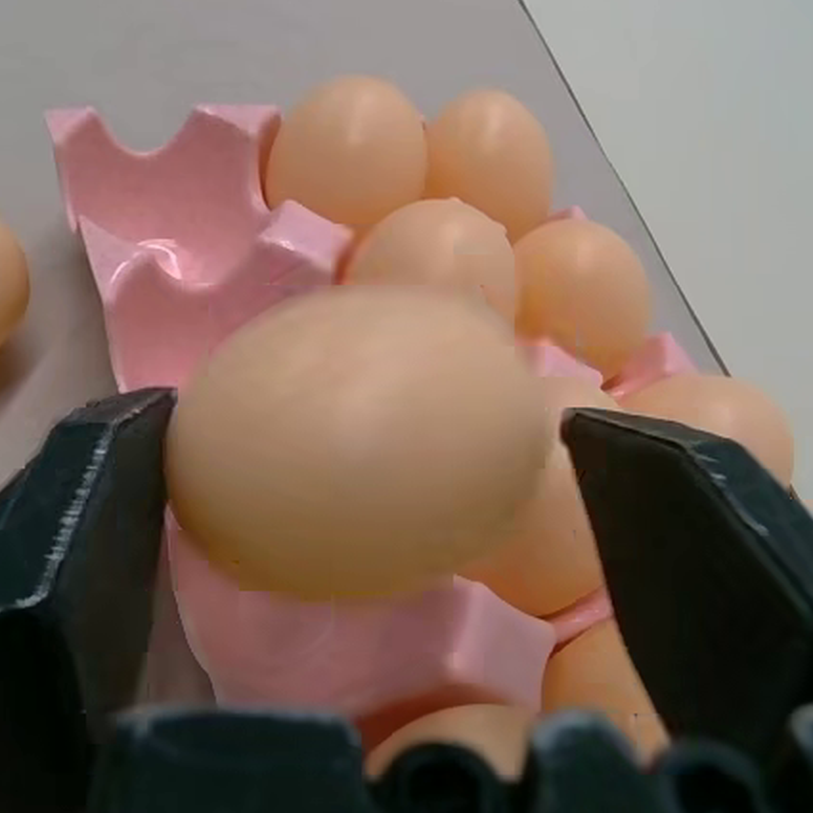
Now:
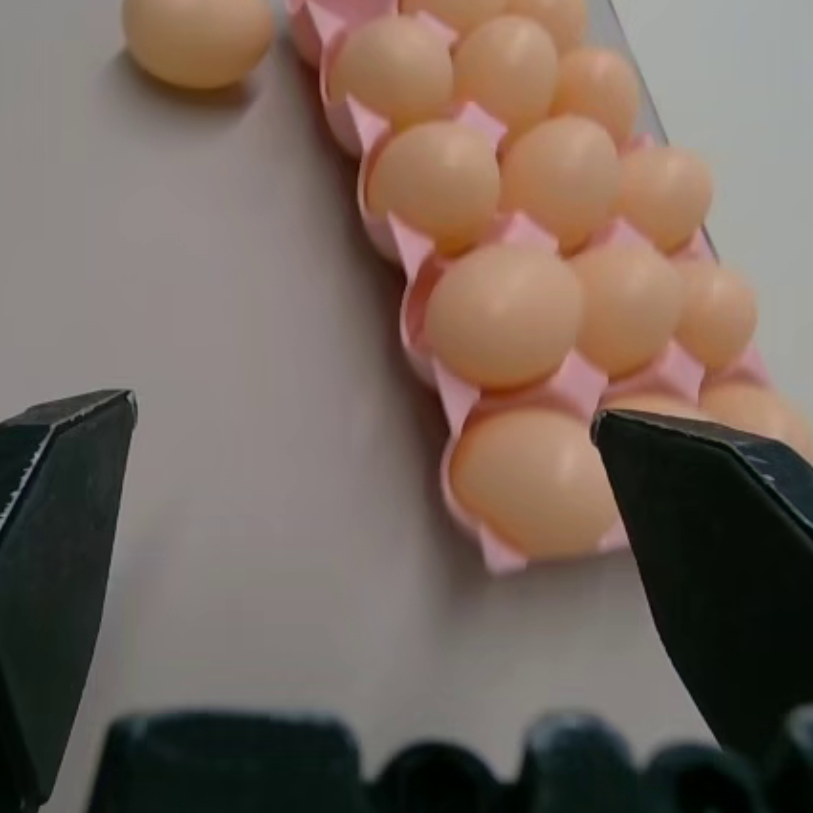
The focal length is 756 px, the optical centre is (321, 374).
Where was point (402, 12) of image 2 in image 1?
[266, 197]
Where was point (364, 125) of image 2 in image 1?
hidden
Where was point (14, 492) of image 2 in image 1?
on the gripper
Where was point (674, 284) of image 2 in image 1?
hidden
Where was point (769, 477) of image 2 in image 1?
on the gripper
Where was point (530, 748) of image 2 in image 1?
on the gripper
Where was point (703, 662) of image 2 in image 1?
on the gripper
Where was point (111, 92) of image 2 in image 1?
out of view
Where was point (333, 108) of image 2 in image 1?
hidden
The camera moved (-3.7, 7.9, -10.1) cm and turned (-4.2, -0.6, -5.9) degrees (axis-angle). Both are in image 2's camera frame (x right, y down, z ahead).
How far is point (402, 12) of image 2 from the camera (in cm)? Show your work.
Match in image 1: (266, 197)
Lens distortion: small
With the camera's turn undone = (266, 197) rotated by (4.2, 0.6, 5.9) degrees = (295, 133)
Disparity in y = 133 - 12 = 121 px
Pixels from centre = 133 - 374 = -241 px
Depth = (focal length · move down - pixels from centre · move ahead) / disparity = (756 · 7.9 - (-241) · (-10.1)) / 121 = (5972.4 - 2434.1) / 121 = 3538.3 / 121 = 29.2 cm
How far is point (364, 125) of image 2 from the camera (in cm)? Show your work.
Match in image 1: hidden, so can't triangulate
Depth by eye ≈ 23.5 cm
